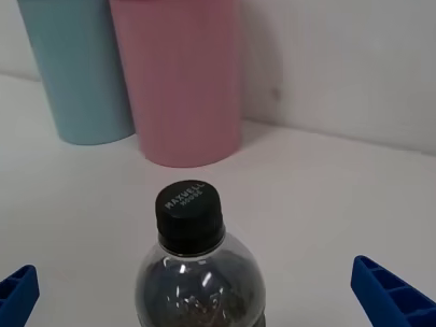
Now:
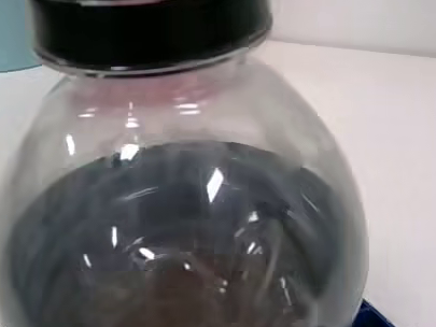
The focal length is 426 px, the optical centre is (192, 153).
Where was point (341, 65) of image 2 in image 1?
[340, 157]
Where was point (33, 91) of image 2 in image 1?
[112, 165]
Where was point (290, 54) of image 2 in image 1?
[303, 144]
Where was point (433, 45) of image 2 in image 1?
[415, 144]
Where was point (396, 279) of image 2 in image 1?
[337, 321]
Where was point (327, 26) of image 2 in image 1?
[334, 123]
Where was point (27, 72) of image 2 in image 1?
[106, 148]
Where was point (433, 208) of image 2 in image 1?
hidden
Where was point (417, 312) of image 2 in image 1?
out of view
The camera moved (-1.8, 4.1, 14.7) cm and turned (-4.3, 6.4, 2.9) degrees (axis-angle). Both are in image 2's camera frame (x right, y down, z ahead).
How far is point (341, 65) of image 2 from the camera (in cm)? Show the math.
In image 1: (340, 157)
Lens distortion: small
Without the rotation = (340, 157) rotated by (4.3, -6.4, -2.9) degrees = (288, 119)
Parallax in y = 119 - 65 = 54 px
Pixels from centre = 119 - 153 = -34 px
Depth = (focal length · move down - pixels from centre · move ahead) / parallax = (426 · 4.1 - (-34) · 14.7) / 54 = (1746.6 - (-499.8)) / 54 = 2246.4 / 54 = 41.6 cm
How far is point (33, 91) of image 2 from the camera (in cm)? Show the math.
In image 1: (112, 165)
Lens distortion: small
Without the rotation = (112, 165) rotated by (4.3, -6.4, -2.9) degrees = (61, 138)
Parallax in y = 138 - 91 = 47 px
Pixels from centre = 138 - 153 = -15 px
Depth = (focal length · move down - pixels from centre · move ahead) / parallax = (426 · 4.1 - (-15) · 14.7) / 47 = (1746.6 - (-220.5)) / 47 = 1967.1 / 47 = 41.9 cm
